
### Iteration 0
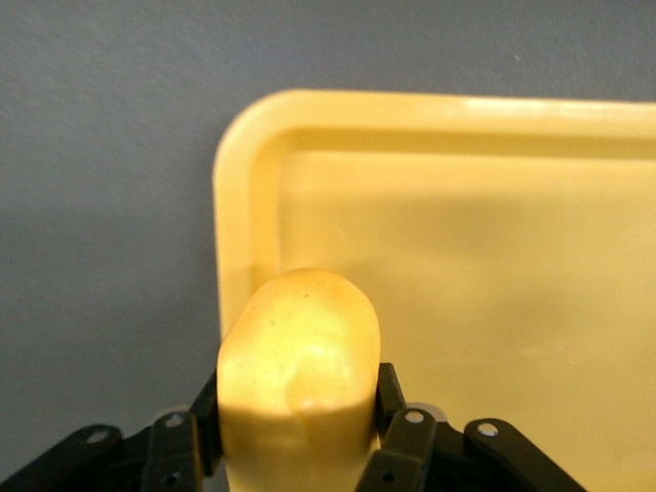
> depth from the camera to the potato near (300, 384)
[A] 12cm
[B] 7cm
A
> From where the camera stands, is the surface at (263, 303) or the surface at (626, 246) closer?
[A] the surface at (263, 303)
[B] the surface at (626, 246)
A
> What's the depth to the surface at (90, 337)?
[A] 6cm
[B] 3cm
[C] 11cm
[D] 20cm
D
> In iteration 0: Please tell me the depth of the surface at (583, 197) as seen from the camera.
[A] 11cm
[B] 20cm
B
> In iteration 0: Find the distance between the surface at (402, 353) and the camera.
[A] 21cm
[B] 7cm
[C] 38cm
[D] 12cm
A

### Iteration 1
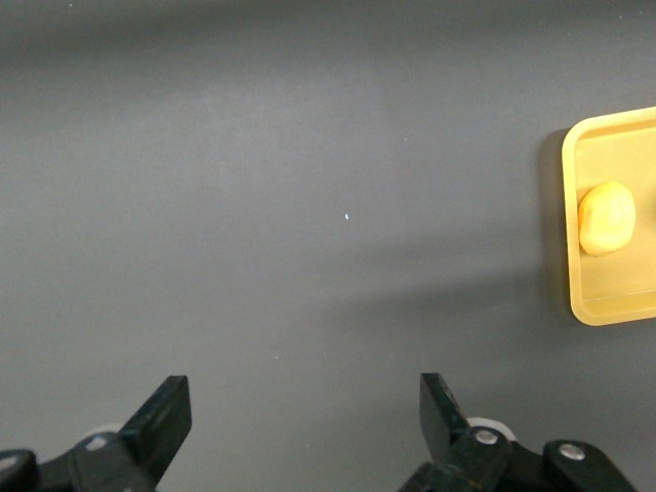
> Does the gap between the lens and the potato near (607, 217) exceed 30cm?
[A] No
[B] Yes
B
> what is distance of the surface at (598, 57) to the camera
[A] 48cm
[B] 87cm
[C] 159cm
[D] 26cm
A
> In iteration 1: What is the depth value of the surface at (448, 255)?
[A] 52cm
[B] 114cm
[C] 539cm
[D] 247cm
A
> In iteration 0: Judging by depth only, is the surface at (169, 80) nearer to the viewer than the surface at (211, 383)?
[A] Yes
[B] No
B
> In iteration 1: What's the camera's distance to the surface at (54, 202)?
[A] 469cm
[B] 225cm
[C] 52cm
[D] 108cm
C
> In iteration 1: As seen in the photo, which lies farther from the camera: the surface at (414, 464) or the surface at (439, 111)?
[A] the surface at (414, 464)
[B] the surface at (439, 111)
A
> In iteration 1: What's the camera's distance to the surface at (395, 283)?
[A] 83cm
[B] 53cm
B
